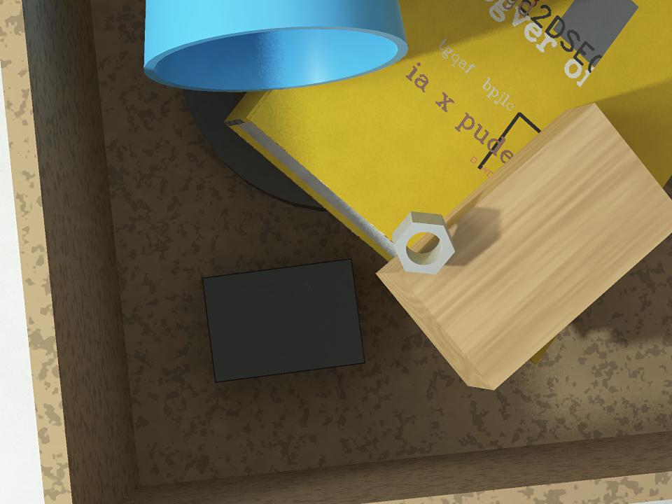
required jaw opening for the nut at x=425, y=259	1.6 cm
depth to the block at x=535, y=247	64.5 cm
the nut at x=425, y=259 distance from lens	63.3 cm
